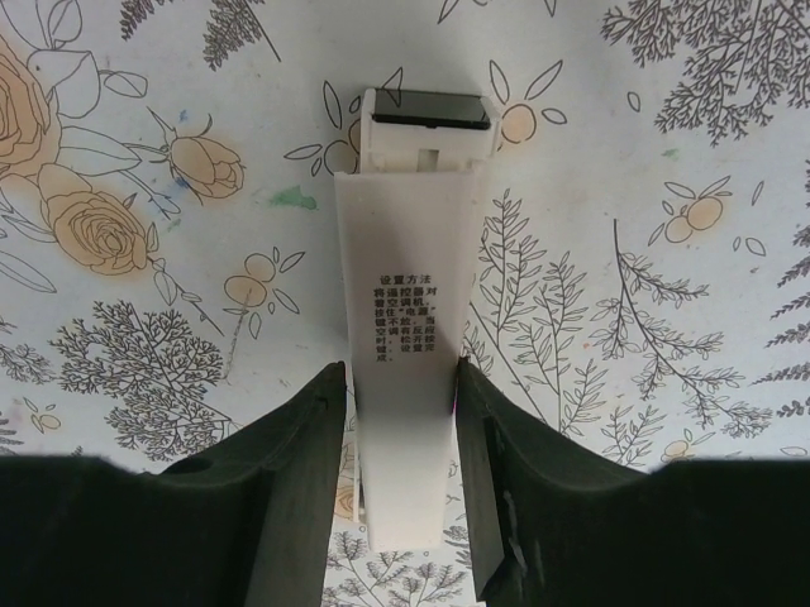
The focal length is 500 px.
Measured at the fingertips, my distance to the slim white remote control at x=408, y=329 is 27 mm.
